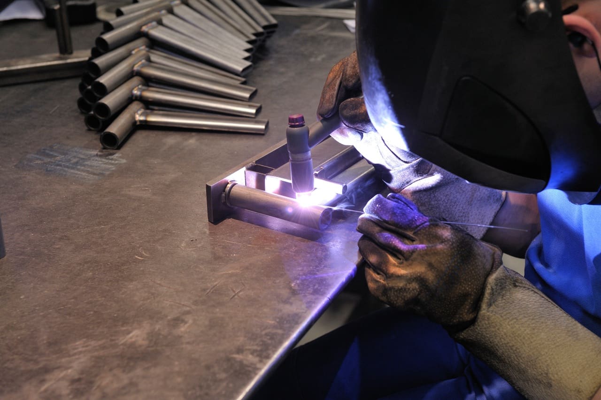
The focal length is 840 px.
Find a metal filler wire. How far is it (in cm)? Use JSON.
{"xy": [448, 221], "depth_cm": 110.8}
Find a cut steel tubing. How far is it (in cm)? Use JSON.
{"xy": [173, 120], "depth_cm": 142.5}
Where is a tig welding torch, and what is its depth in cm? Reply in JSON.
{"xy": [304, 146], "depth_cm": 106.1}
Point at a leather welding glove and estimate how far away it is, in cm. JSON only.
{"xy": [402, 161], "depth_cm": 114.3}
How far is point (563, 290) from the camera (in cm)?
110.3
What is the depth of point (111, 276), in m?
1.024
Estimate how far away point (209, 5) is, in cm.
186.9
